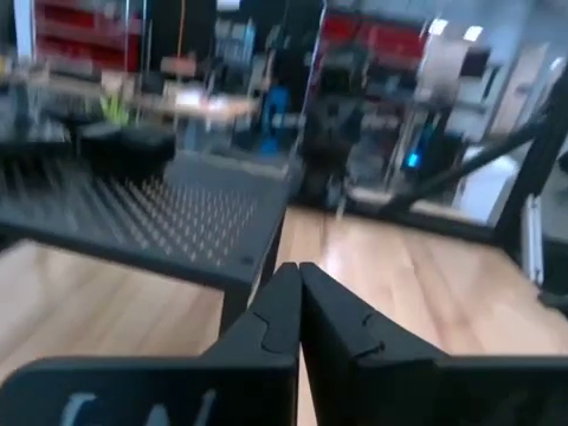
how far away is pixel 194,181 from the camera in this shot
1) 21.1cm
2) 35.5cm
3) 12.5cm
2
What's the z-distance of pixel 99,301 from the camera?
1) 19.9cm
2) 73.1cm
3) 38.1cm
3
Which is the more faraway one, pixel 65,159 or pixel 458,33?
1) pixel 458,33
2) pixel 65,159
1
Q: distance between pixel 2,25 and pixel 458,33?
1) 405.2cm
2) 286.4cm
1
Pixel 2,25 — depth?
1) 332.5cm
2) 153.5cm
1
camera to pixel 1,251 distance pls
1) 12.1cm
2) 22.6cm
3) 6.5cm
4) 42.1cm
4
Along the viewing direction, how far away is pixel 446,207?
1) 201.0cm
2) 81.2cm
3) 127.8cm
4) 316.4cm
2
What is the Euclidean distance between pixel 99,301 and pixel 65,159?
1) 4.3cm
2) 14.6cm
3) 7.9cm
2
